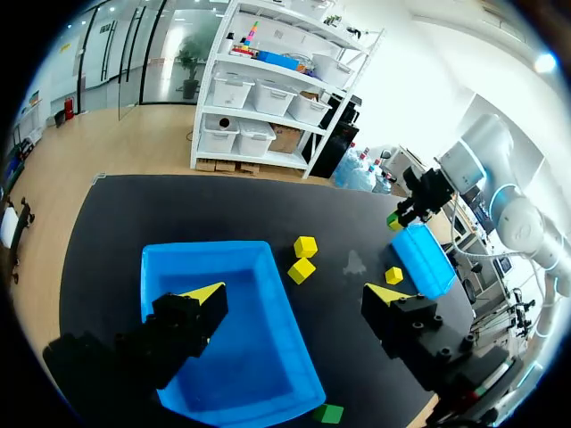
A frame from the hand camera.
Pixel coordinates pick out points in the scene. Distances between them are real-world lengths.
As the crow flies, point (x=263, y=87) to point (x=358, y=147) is 72 inches.
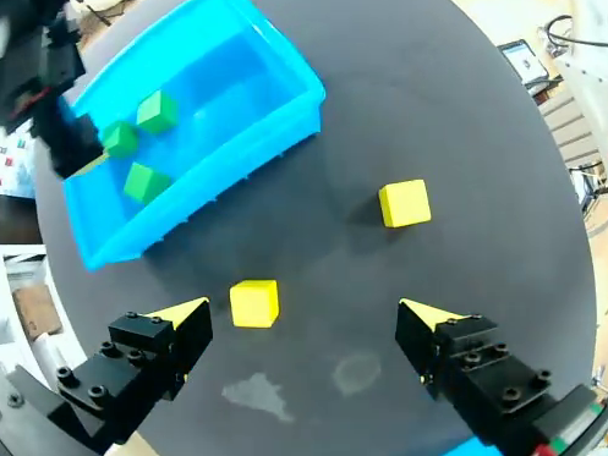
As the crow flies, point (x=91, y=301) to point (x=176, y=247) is 7 inches.
